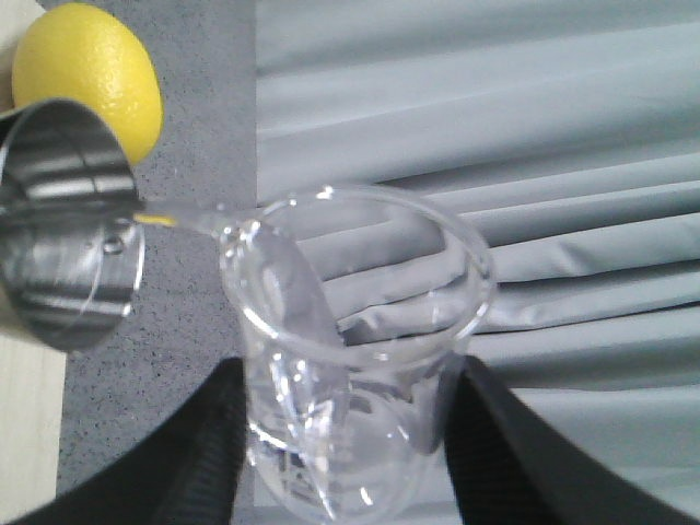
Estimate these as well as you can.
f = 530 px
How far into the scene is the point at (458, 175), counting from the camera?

I'd say 25.7 in.

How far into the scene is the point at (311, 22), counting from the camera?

I'd say 28.7 in.

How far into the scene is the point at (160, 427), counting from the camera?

I'd say 3.3 in.

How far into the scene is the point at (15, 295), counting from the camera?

I'd say 4.2 in.

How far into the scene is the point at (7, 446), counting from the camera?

I'd say 9.2 in.

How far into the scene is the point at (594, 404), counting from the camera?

I'd say 20.0 in.

